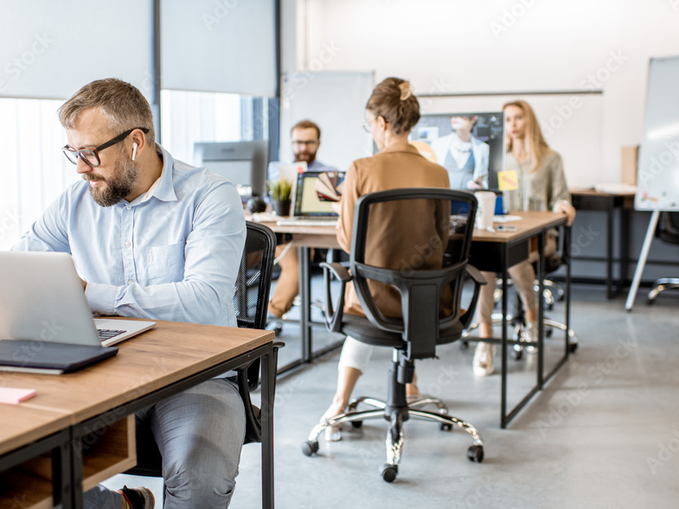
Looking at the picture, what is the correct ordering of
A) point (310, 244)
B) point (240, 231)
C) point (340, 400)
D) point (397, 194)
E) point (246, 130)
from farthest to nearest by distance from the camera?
point (246, 130), point (310, 244), point (340, 400), point (397, 194), point (240, 231)

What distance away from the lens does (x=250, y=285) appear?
2039mm

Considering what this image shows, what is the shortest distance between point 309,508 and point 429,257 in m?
0.87

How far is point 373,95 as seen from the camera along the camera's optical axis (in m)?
2.78

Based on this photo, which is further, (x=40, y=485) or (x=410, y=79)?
(x=410, y=79)

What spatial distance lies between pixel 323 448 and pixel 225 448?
1320 millimetres

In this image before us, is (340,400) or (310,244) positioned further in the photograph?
(310,244)

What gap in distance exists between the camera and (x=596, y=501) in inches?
90.4

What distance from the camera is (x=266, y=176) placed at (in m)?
4.73

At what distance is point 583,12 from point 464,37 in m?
0.99

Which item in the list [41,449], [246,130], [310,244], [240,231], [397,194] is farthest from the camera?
[246,130]

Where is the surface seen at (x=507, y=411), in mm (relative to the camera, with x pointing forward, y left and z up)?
(3156, -707, -663)

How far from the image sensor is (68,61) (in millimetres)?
4264

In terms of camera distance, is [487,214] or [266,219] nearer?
[487,214]

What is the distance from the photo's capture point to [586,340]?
14.6 ft

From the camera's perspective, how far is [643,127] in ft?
17.3

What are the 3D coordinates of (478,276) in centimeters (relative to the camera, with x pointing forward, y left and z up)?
(258, -48, -7)

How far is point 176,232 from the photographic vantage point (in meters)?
1.79

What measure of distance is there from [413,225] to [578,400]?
4.69ft

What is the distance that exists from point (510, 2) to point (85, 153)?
17.8ft

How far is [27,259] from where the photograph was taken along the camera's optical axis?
4.23 feet

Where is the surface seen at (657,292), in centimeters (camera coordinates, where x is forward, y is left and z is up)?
(551, -234, -28)

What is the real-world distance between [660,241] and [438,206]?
4377 mm
